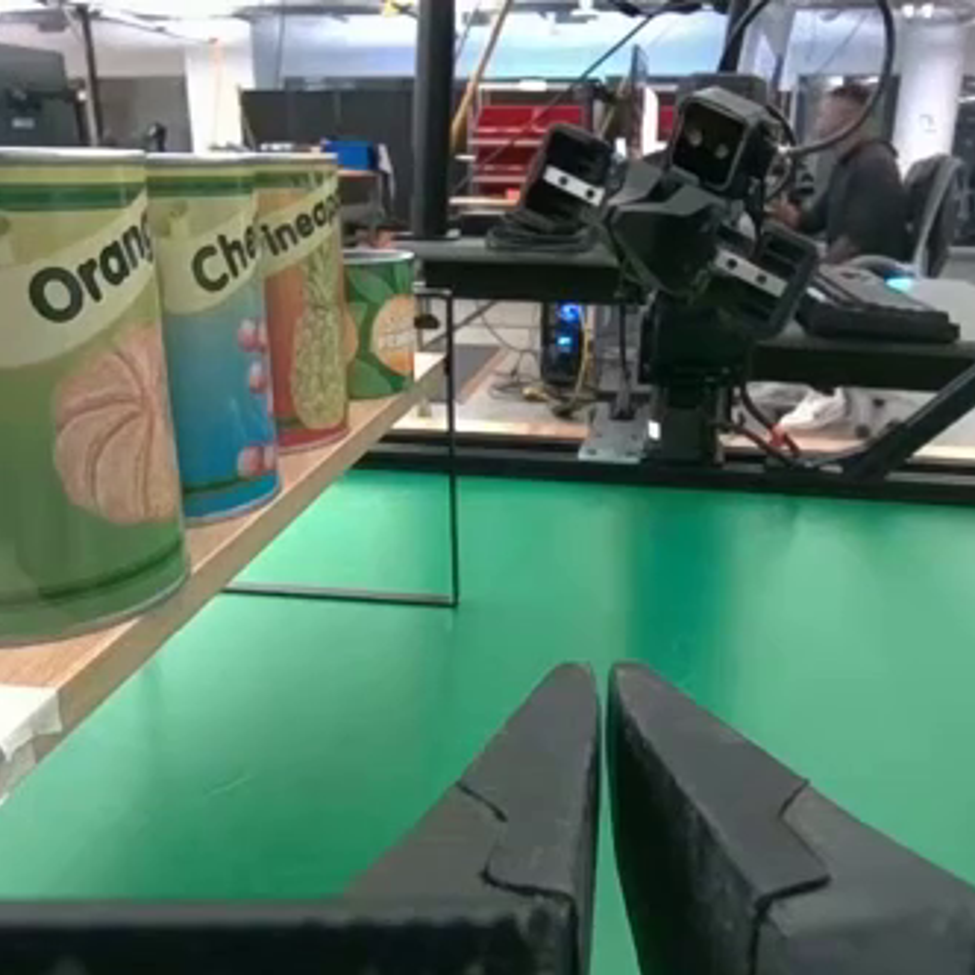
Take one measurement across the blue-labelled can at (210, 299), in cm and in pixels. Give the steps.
Physical span ≈ 9.8 cm
Edges: (198, 155), (230, 515)
Span in the image = sqrt((230 - 198)^2 + (515 - 155)^2) = 361 px
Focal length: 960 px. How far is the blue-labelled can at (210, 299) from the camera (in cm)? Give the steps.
Depth = focal length * physical span / span in the image = 960 * 9.8 / 361 = 26.1 cm
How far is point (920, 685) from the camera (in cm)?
48.0
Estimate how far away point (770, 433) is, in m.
0.794
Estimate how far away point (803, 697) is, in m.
0.470
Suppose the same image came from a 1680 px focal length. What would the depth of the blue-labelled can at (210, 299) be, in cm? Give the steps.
Depth = focal length * physical span / span in the image = 1680 * 9.8 / 361 = 45.6 cm
